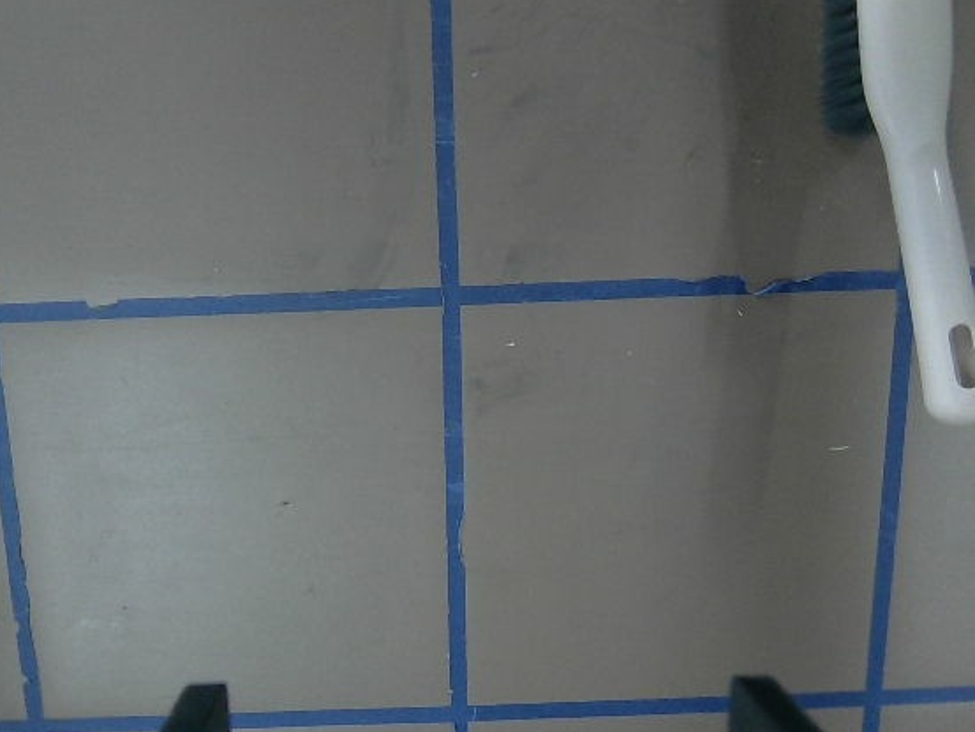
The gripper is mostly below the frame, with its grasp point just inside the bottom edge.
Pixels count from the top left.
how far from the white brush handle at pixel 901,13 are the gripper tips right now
The distance separating the white brush handle at pixel 901,13 from the fingertips is 35.4 cm.
